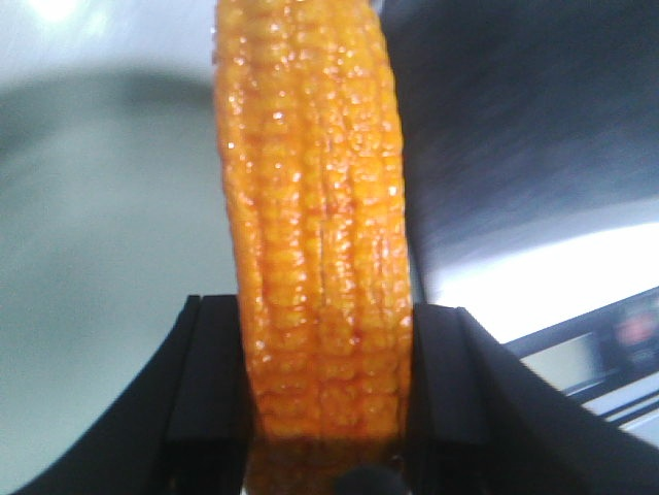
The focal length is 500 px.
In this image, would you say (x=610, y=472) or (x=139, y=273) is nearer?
(x=610, y=472)

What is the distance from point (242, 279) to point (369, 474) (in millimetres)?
39

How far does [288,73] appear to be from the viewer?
0.093 m

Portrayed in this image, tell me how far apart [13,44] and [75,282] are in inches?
3.19

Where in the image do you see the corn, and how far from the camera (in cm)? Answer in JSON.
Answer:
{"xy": [320, 237], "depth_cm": 9.2}

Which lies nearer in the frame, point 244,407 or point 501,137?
point 244,407

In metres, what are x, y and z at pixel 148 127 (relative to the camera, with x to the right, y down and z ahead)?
(-0.066, -0.035, 0.184)

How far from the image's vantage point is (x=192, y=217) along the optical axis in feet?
0.622

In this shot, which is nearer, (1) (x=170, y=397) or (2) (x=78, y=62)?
(1) (x=170, y=397)

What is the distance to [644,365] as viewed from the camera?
8.24 inches

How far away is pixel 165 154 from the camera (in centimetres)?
18.6

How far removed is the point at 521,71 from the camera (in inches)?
7.22

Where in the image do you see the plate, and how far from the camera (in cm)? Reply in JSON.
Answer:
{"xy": [94, 259], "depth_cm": 18.2}

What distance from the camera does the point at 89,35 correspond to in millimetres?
171

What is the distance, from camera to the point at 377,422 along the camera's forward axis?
0.309 ft

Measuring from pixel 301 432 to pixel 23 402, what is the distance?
0.432 feet

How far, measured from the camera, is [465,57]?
0.179 m

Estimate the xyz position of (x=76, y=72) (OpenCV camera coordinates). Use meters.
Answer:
(-0.083, -0.050, 0.167)
